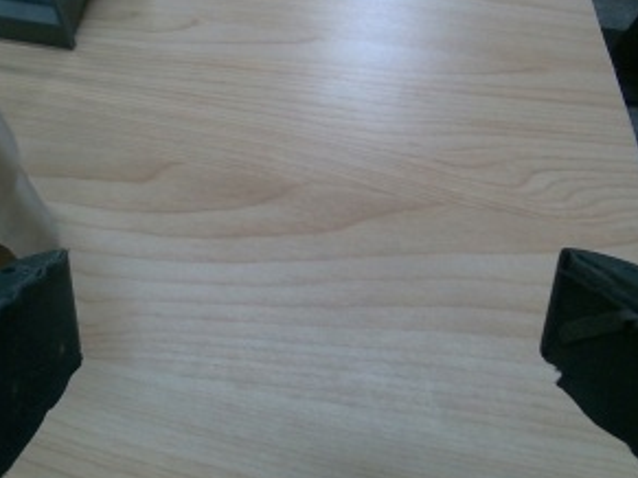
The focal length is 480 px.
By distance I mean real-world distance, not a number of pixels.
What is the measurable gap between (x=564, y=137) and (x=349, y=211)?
11.0cm

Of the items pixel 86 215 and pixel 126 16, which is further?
pixel 126 16

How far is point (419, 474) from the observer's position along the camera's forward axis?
0.476 ft

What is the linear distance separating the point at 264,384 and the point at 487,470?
0.235ft

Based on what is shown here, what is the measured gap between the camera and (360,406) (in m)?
0.153

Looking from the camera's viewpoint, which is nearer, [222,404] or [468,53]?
[222,404]

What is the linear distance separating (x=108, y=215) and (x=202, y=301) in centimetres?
5.3

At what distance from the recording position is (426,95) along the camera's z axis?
232 mm

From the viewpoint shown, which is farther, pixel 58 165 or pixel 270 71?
pixel 270 71

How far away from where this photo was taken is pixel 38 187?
18.1cm

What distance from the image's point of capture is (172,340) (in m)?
0.156

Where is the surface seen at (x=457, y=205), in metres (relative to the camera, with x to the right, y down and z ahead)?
(0.055, -0.014, 0.200)

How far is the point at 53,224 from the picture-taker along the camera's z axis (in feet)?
0.551

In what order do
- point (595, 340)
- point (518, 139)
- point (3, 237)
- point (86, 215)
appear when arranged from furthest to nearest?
point (518, 139) → point (86, 215) → point (3, 237) → point (595, 340)

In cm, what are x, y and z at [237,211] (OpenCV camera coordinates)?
(-3.2, -1.1, 18.6)

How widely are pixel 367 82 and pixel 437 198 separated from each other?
0.072 m

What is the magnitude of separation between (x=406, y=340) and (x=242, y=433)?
6.2 centimetres

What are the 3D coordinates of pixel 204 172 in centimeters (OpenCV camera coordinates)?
(-4.8, -2.8, 19.4)

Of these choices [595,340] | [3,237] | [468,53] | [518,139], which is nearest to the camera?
[595,340]

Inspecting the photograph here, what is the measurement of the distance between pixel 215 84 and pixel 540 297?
0.165 metres

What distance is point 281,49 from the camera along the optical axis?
240 mm

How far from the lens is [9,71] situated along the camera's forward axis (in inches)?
8.40

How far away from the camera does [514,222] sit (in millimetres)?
198
